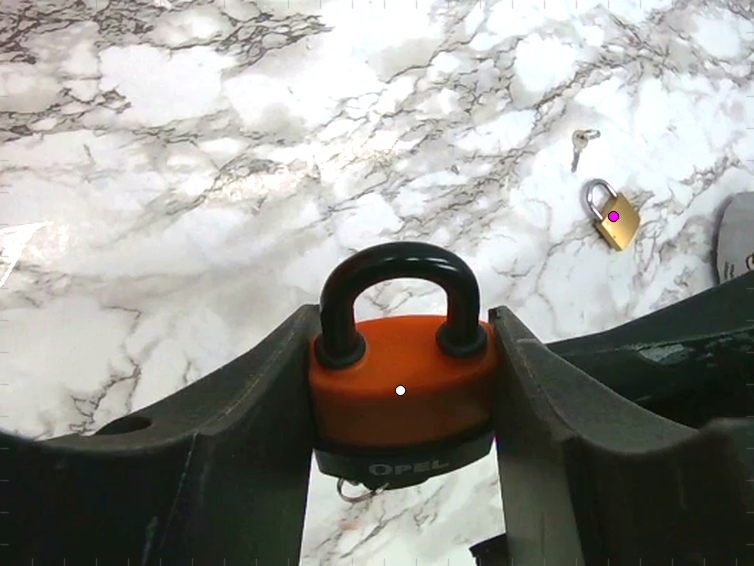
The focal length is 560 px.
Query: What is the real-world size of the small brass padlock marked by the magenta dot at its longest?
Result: 5.9 centimetres
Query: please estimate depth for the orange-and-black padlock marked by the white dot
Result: 11.3 centimetres
